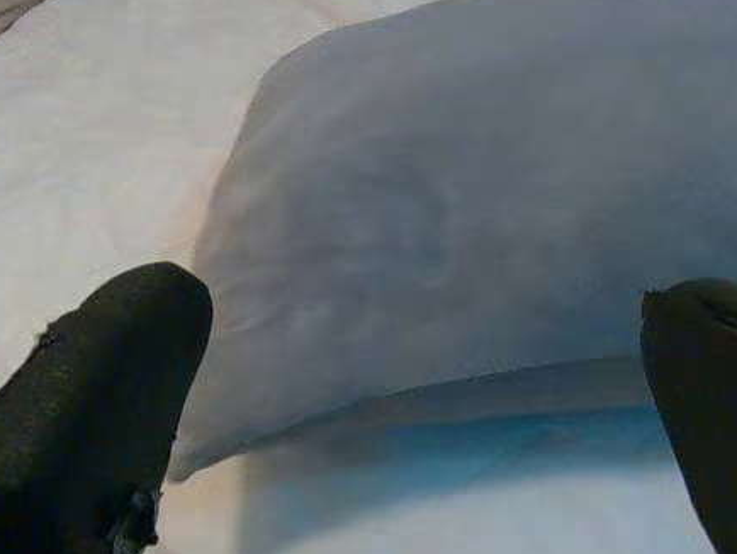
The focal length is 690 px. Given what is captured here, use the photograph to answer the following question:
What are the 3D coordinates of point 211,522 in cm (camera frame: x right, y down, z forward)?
(-7.1, 11.1, 31.9)

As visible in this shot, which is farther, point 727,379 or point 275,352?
point 275,352

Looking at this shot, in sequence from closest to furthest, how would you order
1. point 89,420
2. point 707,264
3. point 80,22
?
point 89,420, point 707,264, point 80,22

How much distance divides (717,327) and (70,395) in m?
0.072

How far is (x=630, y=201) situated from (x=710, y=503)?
147mm

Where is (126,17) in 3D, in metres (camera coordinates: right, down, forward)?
(-0.284, -0.304, 0.802)

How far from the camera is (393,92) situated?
265 millimetres

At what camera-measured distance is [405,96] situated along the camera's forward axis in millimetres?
261

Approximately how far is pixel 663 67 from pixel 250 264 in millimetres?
160

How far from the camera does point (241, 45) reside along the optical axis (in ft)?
2.243

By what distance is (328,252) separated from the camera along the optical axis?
0.238 meters

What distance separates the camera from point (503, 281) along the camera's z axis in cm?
22.4

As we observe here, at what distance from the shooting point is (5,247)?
0.493m

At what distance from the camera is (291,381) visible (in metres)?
0.240

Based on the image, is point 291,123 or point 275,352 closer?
point 275,352

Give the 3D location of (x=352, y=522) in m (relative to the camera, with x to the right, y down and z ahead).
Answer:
(-0.007, 0.106, 0.304)

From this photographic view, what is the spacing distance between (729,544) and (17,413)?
3.01 inches

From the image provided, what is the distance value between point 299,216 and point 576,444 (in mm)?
155

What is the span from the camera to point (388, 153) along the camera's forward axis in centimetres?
24.3

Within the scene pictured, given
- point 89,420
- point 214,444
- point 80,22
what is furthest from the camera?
point 80,22

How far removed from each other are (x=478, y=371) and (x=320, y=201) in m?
0.080

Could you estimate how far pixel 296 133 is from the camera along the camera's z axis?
273mm

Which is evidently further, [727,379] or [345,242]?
[345,242]
